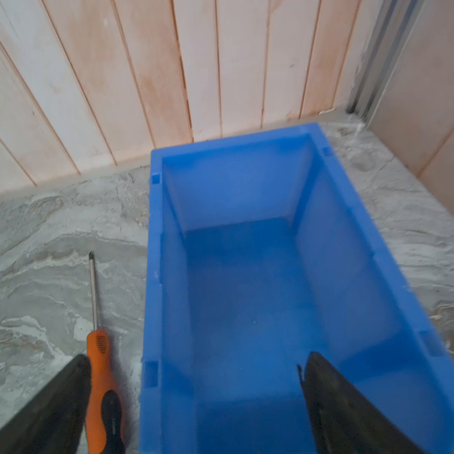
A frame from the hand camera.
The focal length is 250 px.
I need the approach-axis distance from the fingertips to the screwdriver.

approximately 4.9 cm

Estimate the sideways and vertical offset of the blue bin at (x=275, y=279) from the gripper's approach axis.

8.6 cm right, then 8.4 cm down

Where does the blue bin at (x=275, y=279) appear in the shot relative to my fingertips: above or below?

above

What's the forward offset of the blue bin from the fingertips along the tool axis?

approximately 15.2 cm

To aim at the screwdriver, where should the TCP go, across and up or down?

6.9 cm left, then 12.5 cm down

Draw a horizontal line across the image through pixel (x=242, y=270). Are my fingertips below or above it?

below

